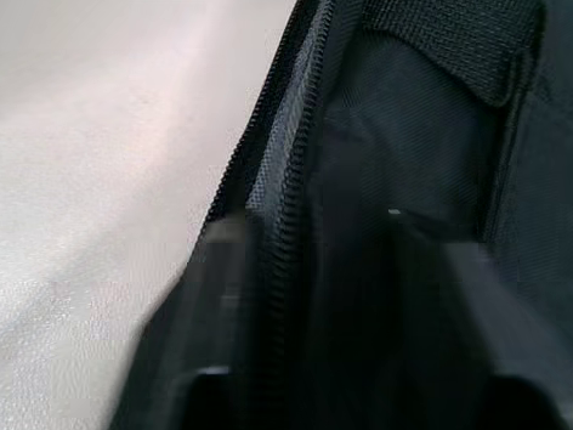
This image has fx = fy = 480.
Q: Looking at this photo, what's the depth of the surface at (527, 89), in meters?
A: 0.124 m
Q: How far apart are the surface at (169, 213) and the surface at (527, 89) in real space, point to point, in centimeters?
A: 9.8 cm
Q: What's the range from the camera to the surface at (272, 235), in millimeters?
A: 82 mm
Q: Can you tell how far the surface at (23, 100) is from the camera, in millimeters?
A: 116 mm
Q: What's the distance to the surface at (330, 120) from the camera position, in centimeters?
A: 10.5 cm
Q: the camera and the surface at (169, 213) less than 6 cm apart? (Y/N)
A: N
